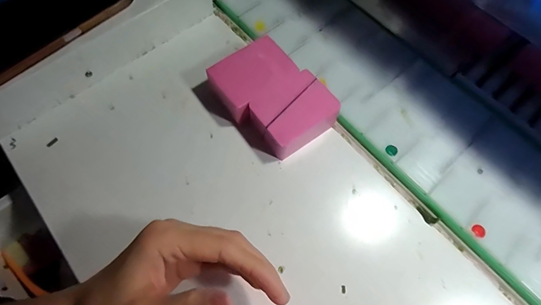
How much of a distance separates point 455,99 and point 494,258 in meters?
0.15

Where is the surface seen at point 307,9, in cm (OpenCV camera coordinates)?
(4.1, -16.0, 36.1)

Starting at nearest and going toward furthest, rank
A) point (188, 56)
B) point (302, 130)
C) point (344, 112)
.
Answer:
point (302, 130), point (344, 112), point (188, 56)

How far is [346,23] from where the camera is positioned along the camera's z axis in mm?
355

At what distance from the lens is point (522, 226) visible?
0.882ft

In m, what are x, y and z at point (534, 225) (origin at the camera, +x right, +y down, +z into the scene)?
(0.221, 0.061, 0.269)

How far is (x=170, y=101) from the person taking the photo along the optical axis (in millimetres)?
324

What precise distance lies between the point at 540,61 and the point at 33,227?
58.6 cm

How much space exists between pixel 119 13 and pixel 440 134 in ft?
1.07

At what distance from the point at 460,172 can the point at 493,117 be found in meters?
0.07

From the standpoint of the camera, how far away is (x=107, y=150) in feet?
1.06

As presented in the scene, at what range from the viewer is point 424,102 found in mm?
318

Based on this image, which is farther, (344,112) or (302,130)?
(344,112)

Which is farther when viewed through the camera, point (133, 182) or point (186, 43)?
point (186, 43)

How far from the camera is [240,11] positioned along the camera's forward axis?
1.176ft

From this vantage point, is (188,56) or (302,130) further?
(188,56)

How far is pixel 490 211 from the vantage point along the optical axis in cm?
27.3

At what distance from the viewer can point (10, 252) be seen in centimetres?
32.3

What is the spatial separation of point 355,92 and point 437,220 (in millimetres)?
139

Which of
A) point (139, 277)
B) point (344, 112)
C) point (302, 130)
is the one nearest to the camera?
point (139, 277)

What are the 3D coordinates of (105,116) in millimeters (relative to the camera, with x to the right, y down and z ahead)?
(-165, -36, 319)

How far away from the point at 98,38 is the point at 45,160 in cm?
12.8

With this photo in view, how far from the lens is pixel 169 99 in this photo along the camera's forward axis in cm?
32.5
